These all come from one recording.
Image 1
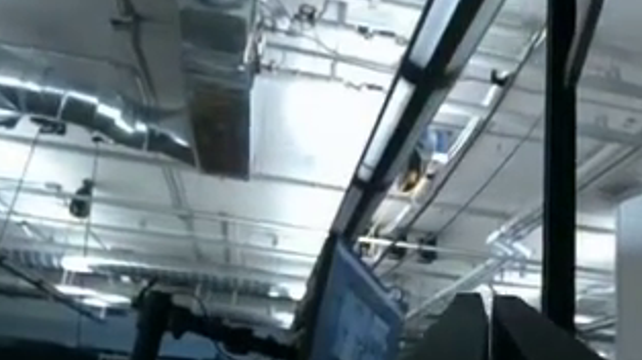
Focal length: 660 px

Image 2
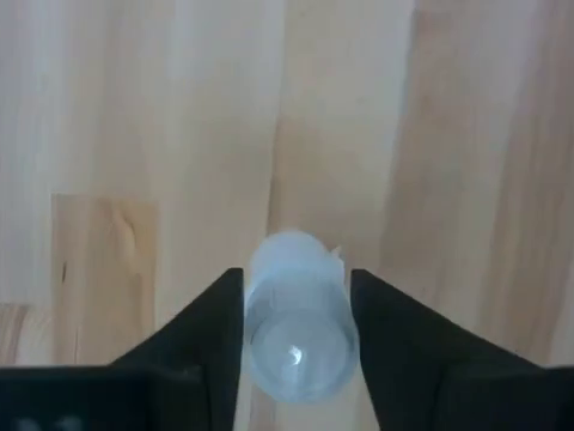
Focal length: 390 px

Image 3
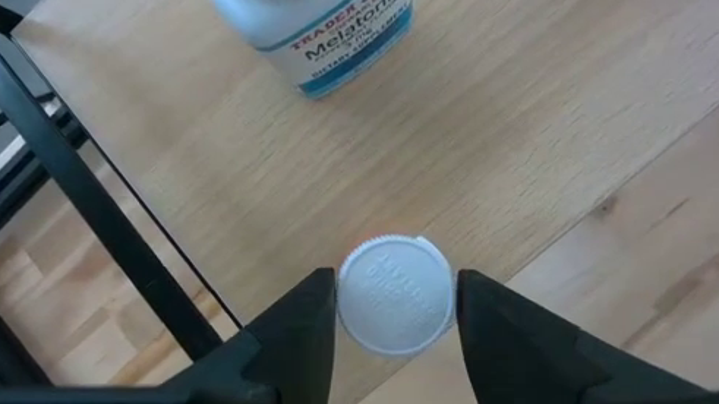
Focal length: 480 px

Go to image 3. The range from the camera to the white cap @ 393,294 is 10cm.
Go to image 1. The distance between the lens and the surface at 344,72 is 292cm.
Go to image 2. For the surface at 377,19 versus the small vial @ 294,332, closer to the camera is the small vial @ 294,332.
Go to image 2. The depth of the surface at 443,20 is 15cm.
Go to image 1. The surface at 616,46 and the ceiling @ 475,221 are 173cm apart.
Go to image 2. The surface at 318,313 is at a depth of 10cm.
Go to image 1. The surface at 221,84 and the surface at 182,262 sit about 263cm from each other.
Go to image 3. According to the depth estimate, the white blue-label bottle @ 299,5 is 11cm from the camera.
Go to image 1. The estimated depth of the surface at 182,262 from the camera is 520cm.
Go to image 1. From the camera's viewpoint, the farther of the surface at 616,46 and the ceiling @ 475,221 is the ceiling @ 475,221.
